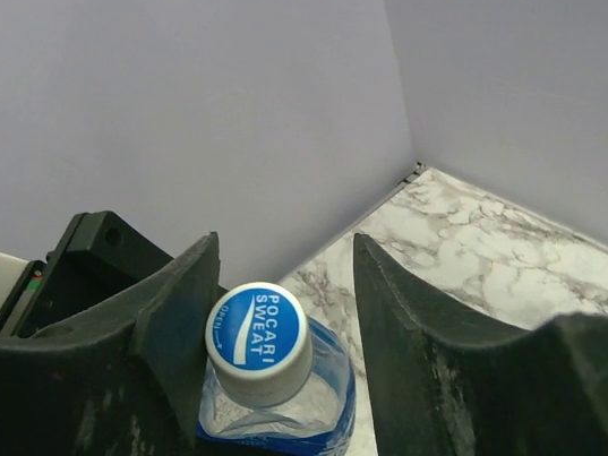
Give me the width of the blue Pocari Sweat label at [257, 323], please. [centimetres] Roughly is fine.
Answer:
2 cm
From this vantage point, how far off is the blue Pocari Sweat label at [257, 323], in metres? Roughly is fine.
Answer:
0.12 m
